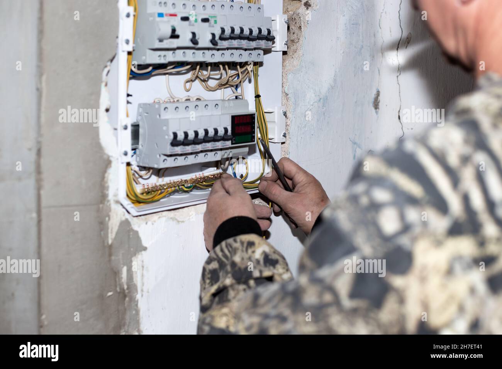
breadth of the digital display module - 4.1 centimeters.
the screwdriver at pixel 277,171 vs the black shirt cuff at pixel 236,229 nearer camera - The black shirt cuff.
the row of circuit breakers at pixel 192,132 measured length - 18.9 centimeters.
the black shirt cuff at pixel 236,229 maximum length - 6.4 centimeters.
